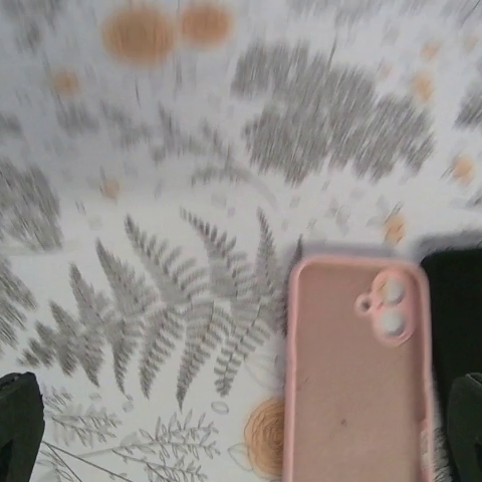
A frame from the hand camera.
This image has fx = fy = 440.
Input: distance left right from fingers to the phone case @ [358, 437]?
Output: Right: 2.4in.
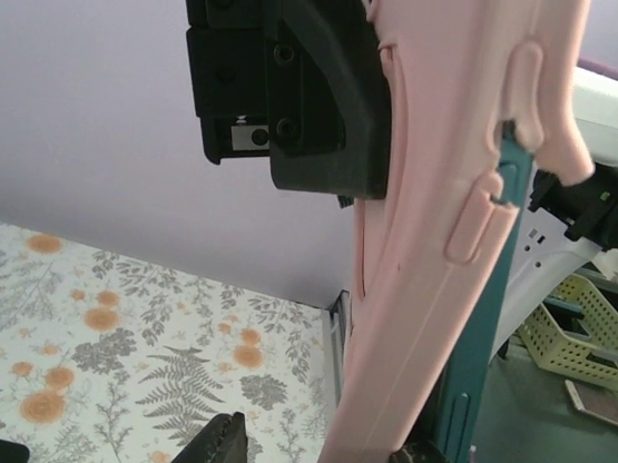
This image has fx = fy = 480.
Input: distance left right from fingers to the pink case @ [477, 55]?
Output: Right: 0.7in.
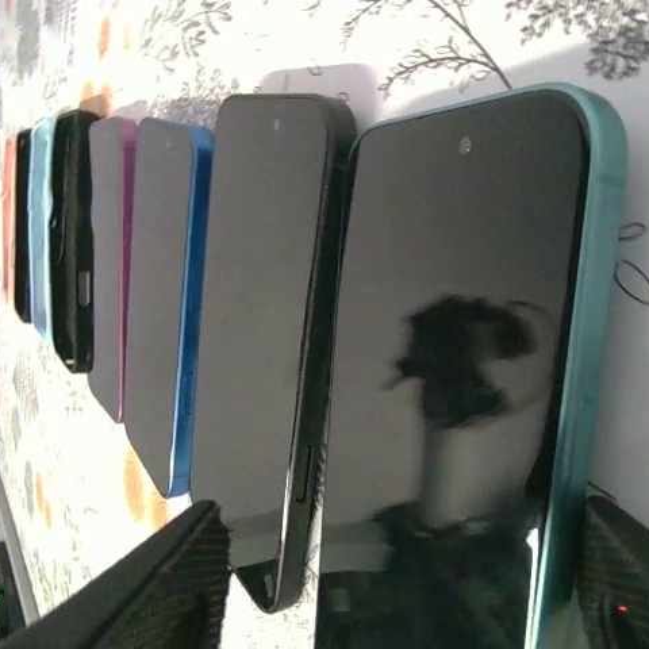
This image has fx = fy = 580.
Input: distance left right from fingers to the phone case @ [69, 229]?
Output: Left: 8.2in.
